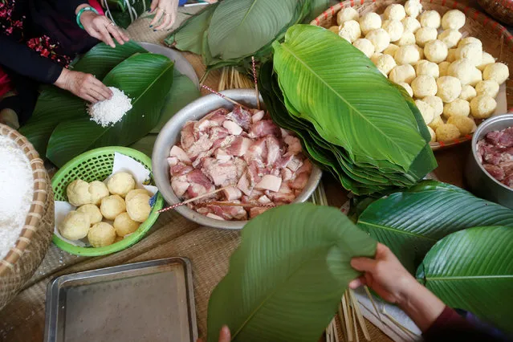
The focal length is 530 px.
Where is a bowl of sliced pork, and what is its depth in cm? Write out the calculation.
Position in the image: (230, 161)
Edges: (153, 148), (320, 176)
Size in pixels = sqrt((320 - 153)^2 + (176 - 148)^2) = 169 px
True size ≈ 37.3 cm
Distance from the camera = focal length * true size / size in pixels = 530 * 37.3 / 169 = 117.0 cm
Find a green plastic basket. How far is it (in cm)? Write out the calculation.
Position in the image: (99, 173)
Edges: (93, 149), (111, 252)
Size in pixels = sqrt((111 - 93)^2 + (252 - 149)^2) = 105 px
True size ≈ 23.8 cm
Distance from the camera = focal length * true size / size in pixels = 530 * 23.8 / 105 = 120.1 cm
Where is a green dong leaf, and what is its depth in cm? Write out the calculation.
Position in the image: (347, 99)
Edges: (274, 42), (427, 171)
Size in pixels = sqrt((427 - 274)^2 + (171 - 42)^2) = 200 px
True size ≈ 40.7 cm
Distance from the camera = focal length * true size / size in pixels = 530 * 40.7 / 200 = 107.9 cm
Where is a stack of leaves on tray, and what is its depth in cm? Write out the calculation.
Position in the image: (120, 72)
Edges: (30, 140), (181, 74)
Size in pixels = sqrt((181 - 30)^2 + (140 - 74)^2) = 165 px
True size ≈ 41.4 cm
Distance from the camera = focal length * true size / size in pixels = 530 * 41.4 / 165 = 133.0 cm
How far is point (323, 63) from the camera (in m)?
1.113
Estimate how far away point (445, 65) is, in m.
1.336
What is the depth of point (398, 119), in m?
1.050
